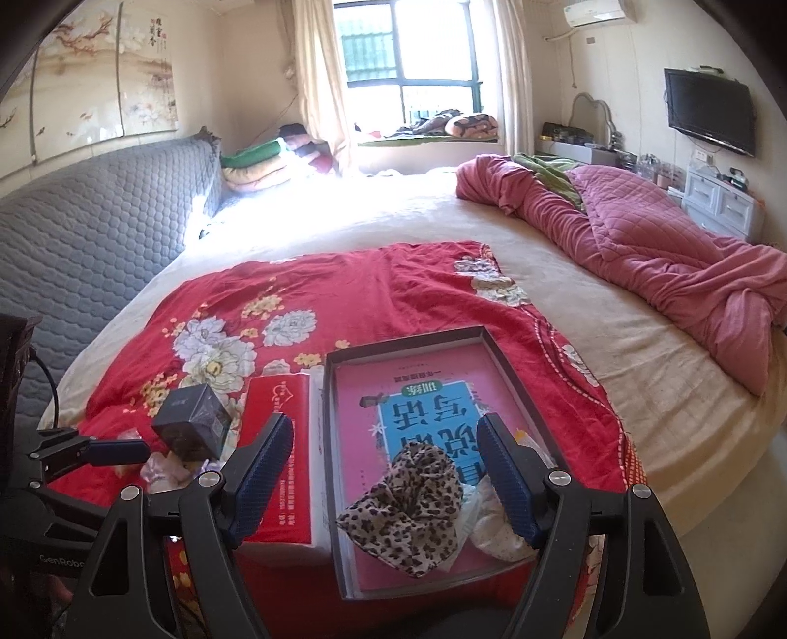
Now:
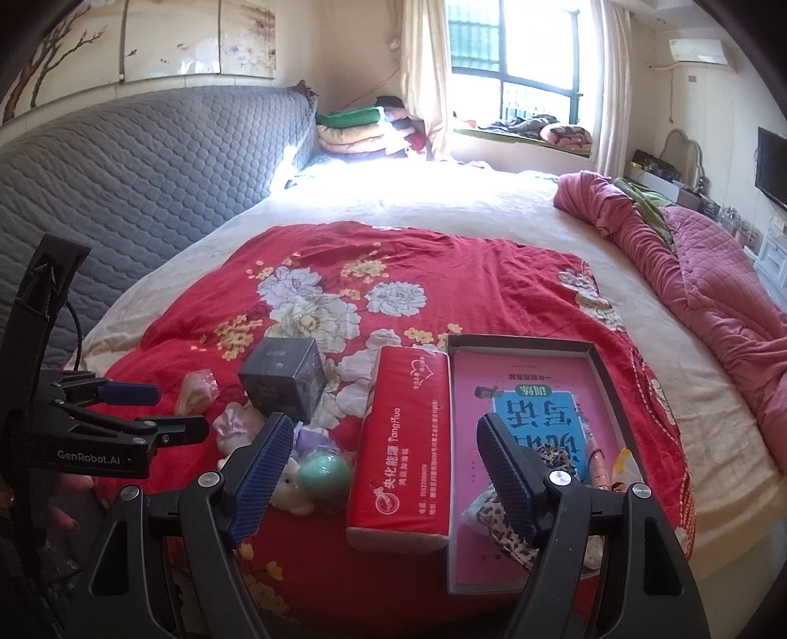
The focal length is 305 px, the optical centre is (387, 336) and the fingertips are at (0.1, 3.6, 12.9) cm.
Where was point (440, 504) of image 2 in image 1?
[299, 515]
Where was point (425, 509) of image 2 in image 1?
[284, 520]
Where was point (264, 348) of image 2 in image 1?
[170, 399]
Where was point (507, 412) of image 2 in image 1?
[394, 416]
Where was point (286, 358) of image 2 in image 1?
[186, 405]
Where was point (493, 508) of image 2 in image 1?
[350, 515]
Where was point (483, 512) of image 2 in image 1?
[340, 519]
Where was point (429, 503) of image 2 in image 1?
[288, 514]
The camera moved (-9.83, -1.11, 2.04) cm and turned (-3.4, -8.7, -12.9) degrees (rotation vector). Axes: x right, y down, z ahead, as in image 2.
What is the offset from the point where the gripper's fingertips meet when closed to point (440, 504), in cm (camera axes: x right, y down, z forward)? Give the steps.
In image 1: (299, 515)
Lens distortion: too large to triangulate
Estimated depth: about 18.5 cm
Right of the camera: about 3.7 cm
Down from the camera: about 11.6 cm
From the fingertips = (right, down, depth) - fingertips = (3.7, 11.6, 18.5) - (0.1, 3.6, 12.9) = (3.6, 8.0, 5.6) cm
Would the fingertips close on that exact spot? no
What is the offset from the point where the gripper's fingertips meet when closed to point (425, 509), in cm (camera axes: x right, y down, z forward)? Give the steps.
In image 1: (284, 520)
Lens distortion: too large to triangulate
Estimated depth: about 18.1 cm
Right of the camera: about 2.5 cm
Down from the camera: about 11.7 cm
From the fingertips = (right, down, depth) - fingertips = (2.5, 11.7, 18.1) - (0.1, 3.6, 12.9) = (2.4, 8.1, 5.2) cm
Would the fingertips close on that exact spot? no
